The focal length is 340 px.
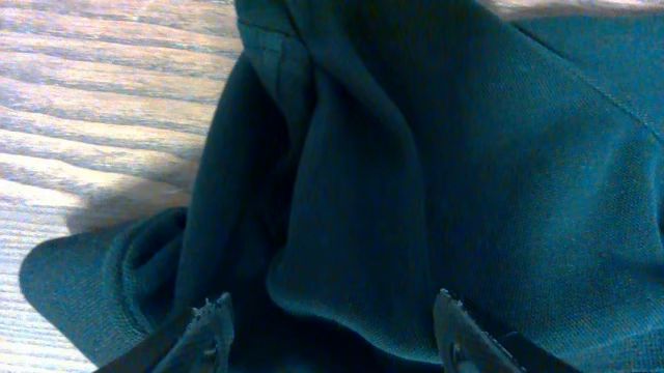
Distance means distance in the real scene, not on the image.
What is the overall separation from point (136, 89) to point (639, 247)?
0.692ft

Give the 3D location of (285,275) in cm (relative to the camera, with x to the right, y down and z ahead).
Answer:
(-1.6, 2.9, 11.1)

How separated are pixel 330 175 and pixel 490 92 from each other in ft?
0.23

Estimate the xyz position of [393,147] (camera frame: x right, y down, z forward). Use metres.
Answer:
(0.021, -0.014, 0.123)

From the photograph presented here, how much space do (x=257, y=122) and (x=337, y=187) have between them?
0.04 m

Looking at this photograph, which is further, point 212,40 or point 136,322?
point 212,40

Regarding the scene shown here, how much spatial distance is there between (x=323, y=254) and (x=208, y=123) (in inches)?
2.86

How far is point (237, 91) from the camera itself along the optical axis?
0.400 feet

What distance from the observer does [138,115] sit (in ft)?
0.45

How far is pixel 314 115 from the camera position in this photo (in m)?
0.12

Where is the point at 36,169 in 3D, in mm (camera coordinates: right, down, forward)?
(-127, -8, 142)

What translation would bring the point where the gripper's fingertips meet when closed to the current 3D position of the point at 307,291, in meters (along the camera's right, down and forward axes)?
(-0.008, 0.000, 0.014)

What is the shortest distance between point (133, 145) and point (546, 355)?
15.3 centimetres

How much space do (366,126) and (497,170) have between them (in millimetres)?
55

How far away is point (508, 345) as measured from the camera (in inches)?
2.42

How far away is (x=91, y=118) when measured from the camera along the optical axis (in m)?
0.14

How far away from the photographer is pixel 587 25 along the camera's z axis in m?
0.13

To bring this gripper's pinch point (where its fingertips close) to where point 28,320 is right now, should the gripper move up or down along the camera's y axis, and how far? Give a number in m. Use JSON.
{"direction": "down", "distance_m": 0.027}

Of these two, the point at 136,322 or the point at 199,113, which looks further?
the point at 199,113

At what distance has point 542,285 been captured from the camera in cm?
12.7

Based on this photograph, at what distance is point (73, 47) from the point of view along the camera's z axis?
0.445 ft

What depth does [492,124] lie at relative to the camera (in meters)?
0.13

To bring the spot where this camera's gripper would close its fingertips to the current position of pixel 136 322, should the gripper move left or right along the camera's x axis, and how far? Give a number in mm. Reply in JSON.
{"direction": "left", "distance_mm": 62}

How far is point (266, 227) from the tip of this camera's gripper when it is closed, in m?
0.04
